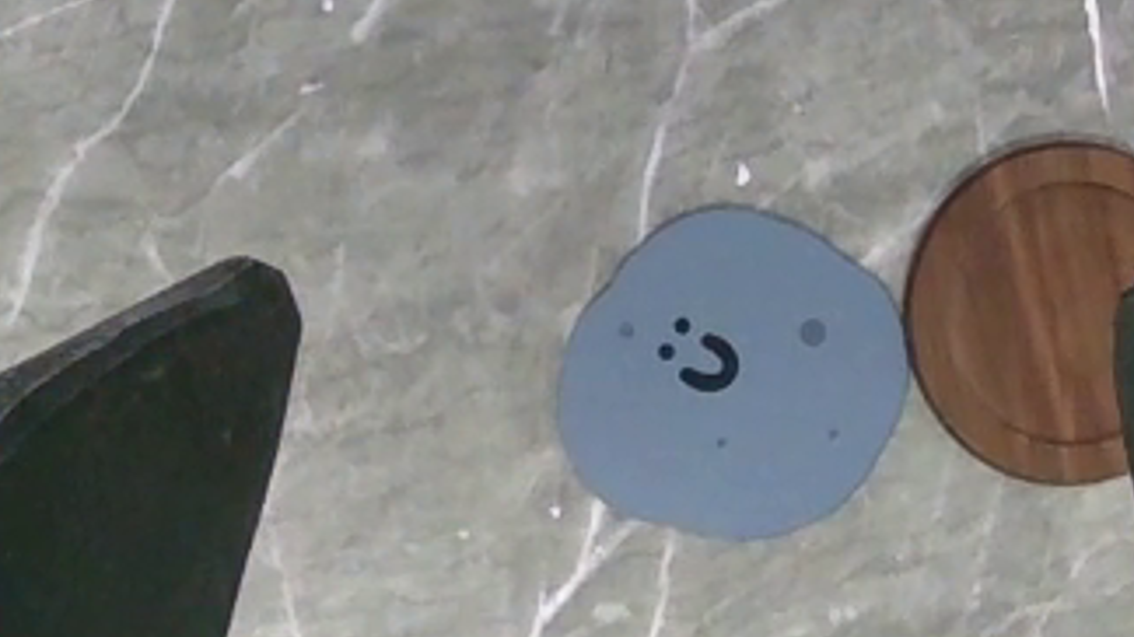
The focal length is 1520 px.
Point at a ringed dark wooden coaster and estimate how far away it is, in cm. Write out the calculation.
Pixel: (1062, 215)
Endpoints: (974, 452), (1124, 152)
Size in pixels = √((1124 - 974)² + (452 - 152)²) = 335 px
True size ≈ 8.8 cm
Depth = focal length × true size / size in pixels = 1520 × 8.8 / 335 = 39.9 cm
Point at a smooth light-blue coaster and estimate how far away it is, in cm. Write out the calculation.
Pixel: (733, 379)
Endpoints: (669, 528), (799, 225)
Size in pixels = √((799 - 669)² + (528 - 225)²) = 330 px
True size ≈ 8.3 cm
Depth = focal length × true size / size in pixels = 1520 × 8.3 / 330 = 38.2 cm
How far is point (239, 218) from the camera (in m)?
0.363
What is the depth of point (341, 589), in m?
0.365
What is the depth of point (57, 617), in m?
0.101
